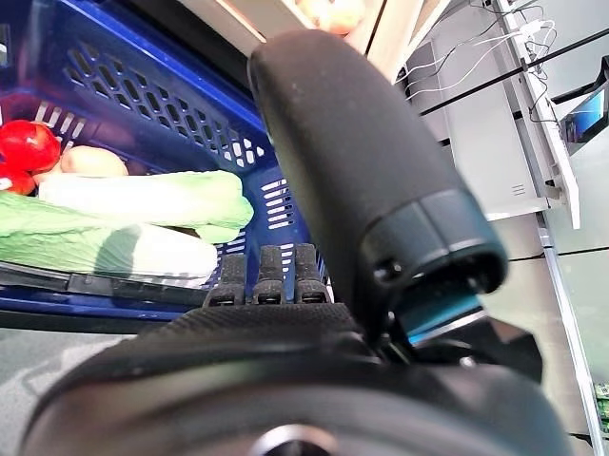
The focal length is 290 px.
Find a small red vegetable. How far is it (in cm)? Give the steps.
Location: (26, 144)
Edges: (29, 122), (29, 171)
Size in the image = 171 - 122 = 49 px
Physical size: about 6.9 cm
Depth = focal length * physical size / size in the image = 290 * 6.9 / 49 = 40.8 cm
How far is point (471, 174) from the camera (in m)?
1.52
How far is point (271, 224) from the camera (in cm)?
52.0
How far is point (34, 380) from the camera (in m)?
0.44
